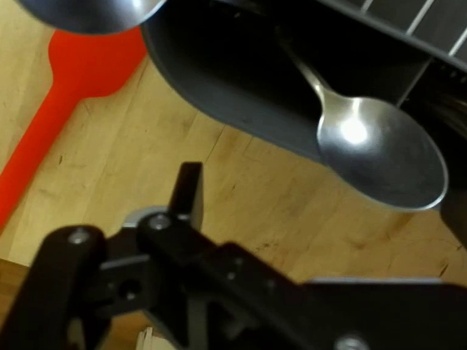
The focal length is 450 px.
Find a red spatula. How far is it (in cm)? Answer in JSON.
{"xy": [93, 60], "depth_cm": 30.1}
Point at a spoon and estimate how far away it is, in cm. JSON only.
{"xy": [381, 153], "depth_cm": 16.5}
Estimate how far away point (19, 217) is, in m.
0.369
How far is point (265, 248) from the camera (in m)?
0.392
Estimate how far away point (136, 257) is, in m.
0.112
